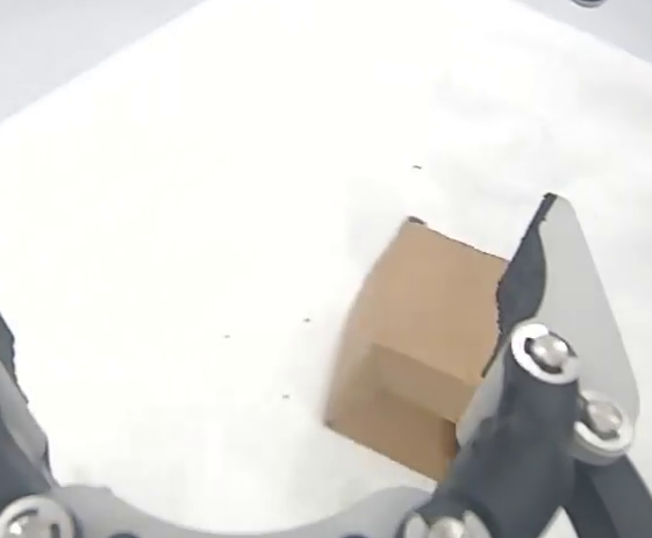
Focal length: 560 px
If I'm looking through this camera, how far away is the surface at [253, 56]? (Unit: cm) 46.7cm.
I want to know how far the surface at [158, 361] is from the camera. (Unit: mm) 296mm.
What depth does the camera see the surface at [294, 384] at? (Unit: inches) 12.3in.
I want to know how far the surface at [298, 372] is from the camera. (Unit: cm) 31.7cm.
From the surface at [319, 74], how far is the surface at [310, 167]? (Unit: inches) 4.6in.
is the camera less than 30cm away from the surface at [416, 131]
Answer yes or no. No.
